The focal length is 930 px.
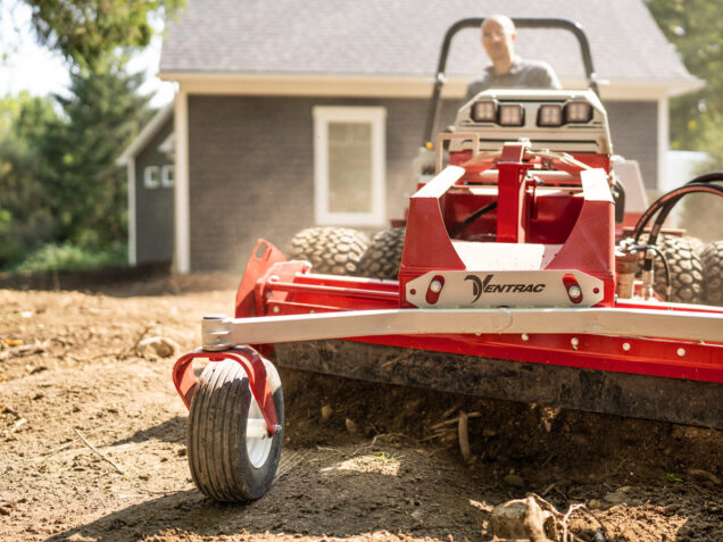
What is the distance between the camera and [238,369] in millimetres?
3328

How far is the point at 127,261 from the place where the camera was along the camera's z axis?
3056 cm

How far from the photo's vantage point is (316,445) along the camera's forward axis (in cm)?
422

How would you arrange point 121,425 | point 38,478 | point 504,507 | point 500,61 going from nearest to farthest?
point 504,507, point 38,478, point 121,425, point 500,61

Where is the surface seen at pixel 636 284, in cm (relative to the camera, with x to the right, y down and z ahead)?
(136, 7, 452)

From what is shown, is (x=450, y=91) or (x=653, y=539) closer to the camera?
(x=653, y=539)

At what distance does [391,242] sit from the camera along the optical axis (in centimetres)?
509

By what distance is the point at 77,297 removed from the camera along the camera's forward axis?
1053cm

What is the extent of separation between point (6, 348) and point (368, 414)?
3.19m

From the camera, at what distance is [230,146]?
46.4 ft

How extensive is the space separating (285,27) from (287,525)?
42.4 feet

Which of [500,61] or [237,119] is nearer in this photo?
[500,61]

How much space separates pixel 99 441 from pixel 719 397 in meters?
2.87

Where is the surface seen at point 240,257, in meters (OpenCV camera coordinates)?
(-1.84, -0.21, 14.19)

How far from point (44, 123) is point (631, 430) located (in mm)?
35654

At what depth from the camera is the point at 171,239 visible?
85.0 feet

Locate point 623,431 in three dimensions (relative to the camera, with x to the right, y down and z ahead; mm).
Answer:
(1147, 702, 4013)

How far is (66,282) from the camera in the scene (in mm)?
17028

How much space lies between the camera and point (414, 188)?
622 centimetres

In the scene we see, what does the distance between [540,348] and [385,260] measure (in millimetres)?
1772

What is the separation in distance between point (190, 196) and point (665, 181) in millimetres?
7496

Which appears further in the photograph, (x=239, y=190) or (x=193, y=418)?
(x=239, y=190)

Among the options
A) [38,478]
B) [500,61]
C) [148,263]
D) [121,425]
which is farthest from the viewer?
[148,263]
